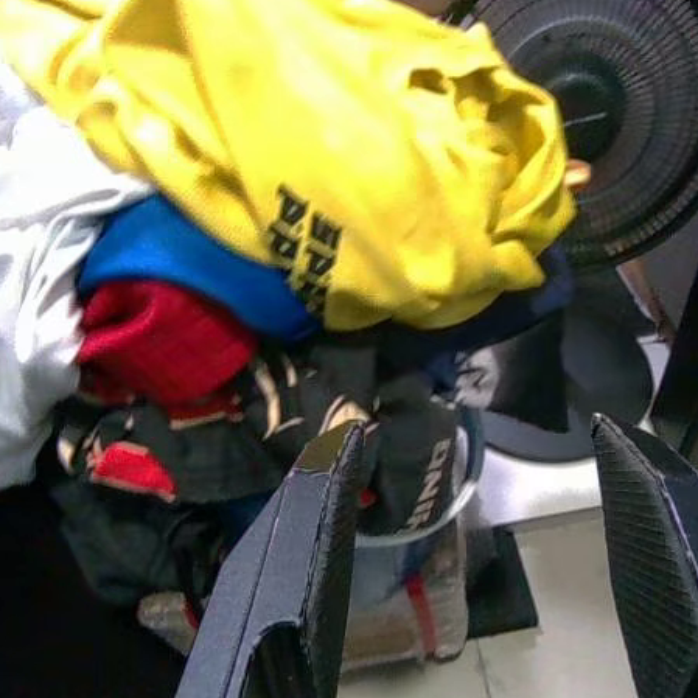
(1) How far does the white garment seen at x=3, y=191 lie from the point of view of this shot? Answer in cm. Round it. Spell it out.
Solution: Twenty-nine centimetres
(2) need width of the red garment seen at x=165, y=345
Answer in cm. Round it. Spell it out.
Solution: Seven centimetres
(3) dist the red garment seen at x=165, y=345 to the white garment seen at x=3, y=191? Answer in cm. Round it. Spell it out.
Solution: Eleven centimetres
